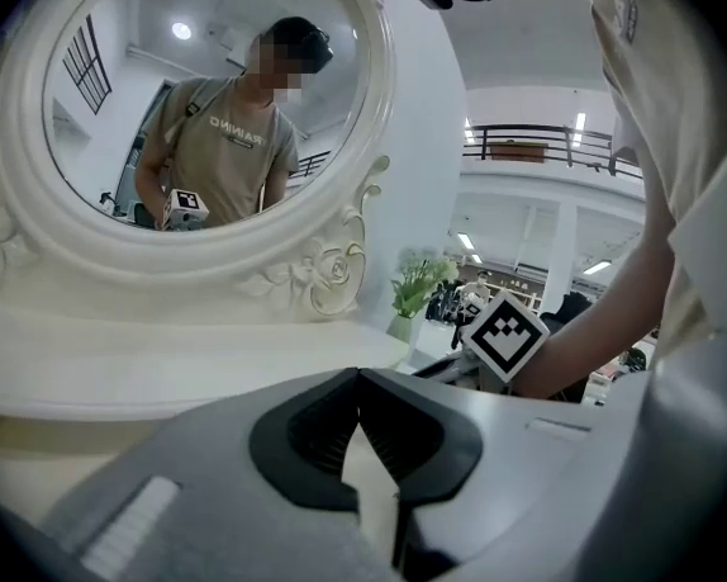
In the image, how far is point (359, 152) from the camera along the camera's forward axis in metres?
0.264

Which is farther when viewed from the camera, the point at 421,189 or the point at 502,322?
the point at 421,189

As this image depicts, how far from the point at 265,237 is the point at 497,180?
10.466 ft

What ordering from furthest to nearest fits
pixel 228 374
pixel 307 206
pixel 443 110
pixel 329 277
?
pixel 443 110 > pixel 329 277 > pixel 307 206 > pixel 228 374

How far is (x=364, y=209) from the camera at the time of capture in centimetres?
32.4

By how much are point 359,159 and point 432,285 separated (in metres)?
0.293

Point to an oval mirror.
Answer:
(195, 95)

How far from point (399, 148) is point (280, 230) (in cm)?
33.8

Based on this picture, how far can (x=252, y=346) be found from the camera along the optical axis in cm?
19.4

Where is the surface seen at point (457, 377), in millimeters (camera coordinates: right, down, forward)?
(101, 94, 187)

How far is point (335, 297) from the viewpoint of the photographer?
0.338 m

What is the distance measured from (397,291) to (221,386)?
1.130 ft

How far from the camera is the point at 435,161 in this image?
1.707 ft

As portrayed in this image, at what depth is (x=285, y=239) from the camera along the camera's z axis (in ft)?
0.720

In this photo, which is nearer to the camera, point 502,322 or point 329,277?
point 502,322

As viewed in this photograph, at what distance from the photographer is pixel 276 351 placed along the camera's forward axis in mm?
202

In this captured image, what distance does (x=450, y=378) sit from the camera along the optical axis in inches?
7.55

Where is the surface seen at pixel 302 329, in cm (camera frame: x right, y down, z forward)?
(-9.3, 5.9, 28.3)
